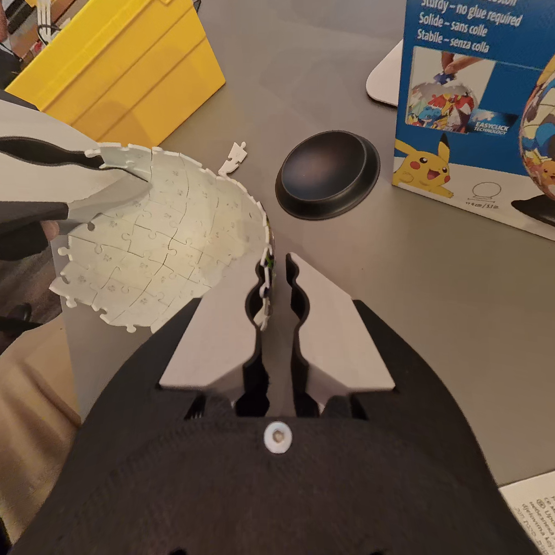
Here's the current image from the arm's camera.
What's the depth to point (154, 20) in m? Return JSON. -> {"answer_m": 0.239}
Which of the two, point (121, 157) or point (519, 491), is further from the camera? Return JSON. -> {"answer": "point (121, 157)"}
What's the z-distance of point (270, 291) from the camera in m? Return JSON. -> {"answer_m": 0.161}
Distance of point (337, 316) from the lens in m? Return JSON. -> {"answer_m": 0.087}
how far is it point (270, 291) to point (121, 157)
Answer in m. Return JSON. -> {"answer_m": 0.123}
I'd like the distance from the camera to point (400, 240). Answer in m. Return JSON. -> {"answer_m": 0.164}
